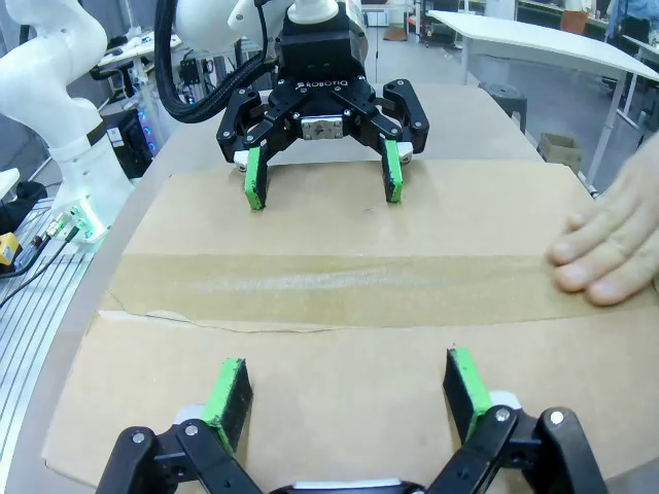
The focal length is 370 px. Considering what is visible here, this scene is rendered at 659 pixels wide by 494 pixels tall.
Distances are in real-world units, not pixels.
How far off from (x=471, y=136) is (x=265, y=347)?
48.3 cm

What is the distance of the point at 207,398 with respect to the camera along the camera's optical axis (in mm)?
139

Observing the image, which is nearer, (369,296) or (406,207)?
(369,296)

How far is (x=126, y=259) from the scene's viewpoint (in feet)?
0.731

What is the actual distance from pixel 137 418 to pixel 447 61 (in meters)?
4.120

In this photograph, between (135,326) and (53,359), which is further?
(53,359)

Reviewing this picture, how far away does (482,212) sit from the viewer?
0.231 m

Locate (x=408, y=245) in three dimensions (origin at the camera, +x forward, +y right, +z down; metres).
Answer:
(0.215, 0.046, -0.005)

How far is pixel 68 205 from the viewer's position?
0.556 m

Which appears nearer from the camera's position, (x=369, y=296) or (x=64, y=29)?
(x=369, y=296)

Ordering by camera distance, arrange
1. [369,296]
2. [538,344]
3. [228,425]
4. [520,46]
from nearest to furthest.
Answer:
[228,425] < [538,344] < [369,296] < [520,46]

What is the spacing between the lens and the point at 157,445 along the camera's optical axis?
0.091 m

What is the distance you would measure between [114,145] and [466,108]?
1.785 m

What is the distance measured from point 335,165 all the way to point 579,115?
322.7 centimetres

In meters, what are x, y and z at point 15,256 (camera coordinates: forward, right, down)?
(0.584, -0.657, 0.005)

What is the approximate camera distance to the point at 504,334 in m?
0.152

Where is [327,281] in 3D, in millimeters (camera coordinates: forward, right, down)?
(199, -1, 14)

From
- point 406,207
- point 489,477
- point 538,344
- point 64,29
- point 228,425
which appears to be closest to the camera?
point 489,477

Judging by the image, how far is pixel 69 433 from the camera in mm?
124

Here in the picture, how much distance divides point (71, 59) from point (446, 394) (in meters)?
0.686

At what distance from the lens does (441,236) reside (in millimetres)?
218

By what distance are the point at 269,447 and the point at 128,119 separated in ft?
6.796

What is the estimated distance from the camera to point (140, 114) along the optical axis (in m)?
1.925
